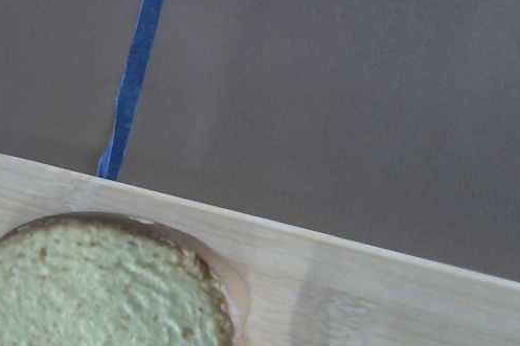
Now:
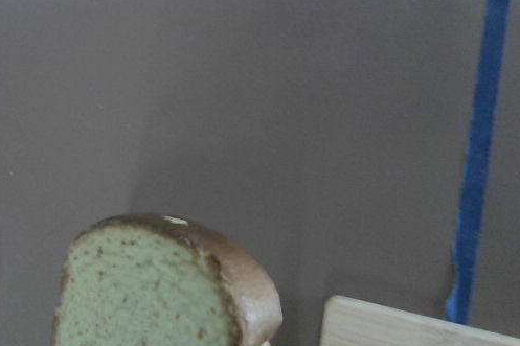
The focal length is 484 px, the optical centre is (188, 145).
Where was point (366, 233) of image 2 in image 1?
[41, 90]
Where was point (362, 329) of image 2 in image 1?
[5, 181]
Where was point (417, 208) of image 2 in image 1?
[90, 64]
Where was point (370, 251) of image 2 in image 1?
[42, 109]
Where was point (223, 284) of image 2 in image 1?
moved
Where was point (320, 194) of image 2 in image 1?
[4, 50]
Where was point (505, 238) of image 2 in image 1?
[161, 94]
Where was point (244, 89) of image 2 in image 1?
out of view
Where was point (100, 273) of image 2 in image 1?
moved
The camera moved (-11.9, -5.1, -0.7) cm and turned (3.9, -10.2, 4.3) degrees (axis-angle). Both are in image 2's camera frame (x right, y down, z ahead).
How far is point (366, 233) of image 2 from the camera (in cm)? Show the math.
Same point in image 1: (41, 90)
Lens distortion: small
Without the rotation = (41, 90) rotated by (-3.9, 10.2, -4.3) degrees = (129, 132)
Shift in x = 129 − 366 = -237 px
Pixels from centre = 129 − 188 = -59 px
Depth = (focal length × move right − pixels from centre × move ahead) ÷ shift = (484 × (-11.9) − (-59) × (-0.7)) ÷ (-237) = (-5759.6 − 41.3) ÷ (-237) = -5800.9 ÷ (-237) = 24.5 cm
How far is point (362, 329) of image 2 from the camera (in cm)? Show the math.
Same point in image 1: (5, 181)
Lens distortion: small
Without the rotation = (5, 181) rotated by (-3.9, 10.2, -4.3) degrees = (101, 222)
Shift in x = 101 − 362 = -261 px
Pixels from centre = 101 − 188 = -87 px
Depth = (focal length × move right − pixels from centre × move ahead) ÷ shift = (484 × (-11.9) − (-87) × (-0.7)) ÷ (-261) = (-5759.6 − 60.9) ÷ (-261) = -5820.5 ÷ (-261) = 22.3 cm
